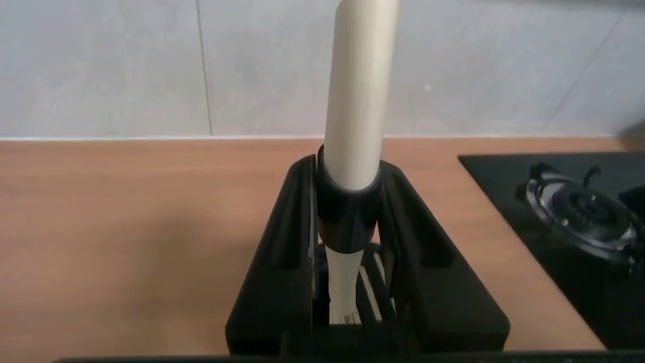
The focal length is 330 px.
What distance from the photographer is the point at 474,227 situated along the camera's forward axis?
482 mm

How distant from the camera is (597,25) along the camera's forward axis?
60.3 cm

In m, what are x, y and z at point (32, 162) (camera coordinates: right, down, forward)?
(-0.466, -0.036, 0.519)

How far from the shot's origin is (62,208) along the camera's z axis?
0.47 m

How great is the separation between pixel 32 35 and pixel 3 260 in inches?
13.59

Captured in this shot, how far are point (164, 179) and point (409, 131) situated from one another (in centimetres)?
47.9

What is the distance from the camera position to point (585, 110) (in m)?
0.71

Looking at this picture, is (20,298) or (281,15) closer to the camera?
(20,298)

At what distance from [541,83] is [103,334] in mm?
829

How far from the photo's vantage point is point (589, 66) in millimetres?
636

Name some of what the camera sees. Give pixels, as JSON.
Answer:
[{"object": "blade", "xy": [343, 290]}, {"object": "handle", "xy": [357, 91]}]

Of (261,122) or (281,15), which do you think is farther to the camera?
(261,122)

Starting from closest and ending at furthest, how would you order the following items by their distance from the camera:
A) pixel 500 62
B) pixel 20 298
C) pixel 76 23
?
1. pixel 20 298
2. pixel 76 23
3. pixel 500 62

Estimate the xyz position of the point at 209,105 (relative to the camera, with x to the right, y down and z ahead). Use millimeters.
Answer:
(-217, -155, 632)

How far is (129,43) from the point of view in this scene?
1.750ft

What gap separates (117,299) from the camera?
0.38m

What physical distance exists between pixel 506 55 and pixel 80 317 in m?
0.78

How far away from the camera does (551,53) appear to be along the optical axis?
24.20 inches
